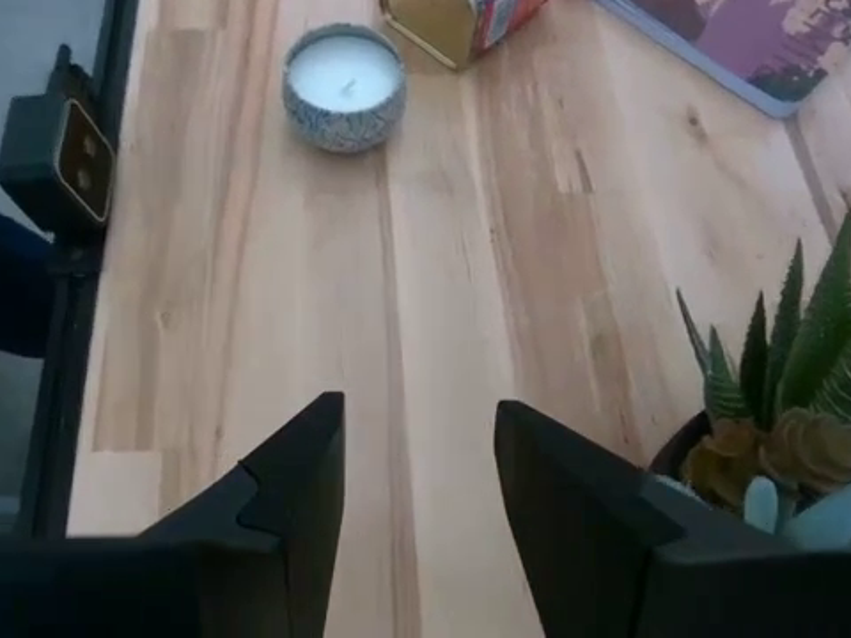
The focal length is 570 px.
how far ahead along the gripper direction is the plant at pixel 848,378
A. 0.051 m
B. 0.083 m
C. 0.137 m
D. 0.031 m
A. 0.051 m
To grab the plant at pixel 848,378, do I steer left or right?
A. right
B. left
A. right
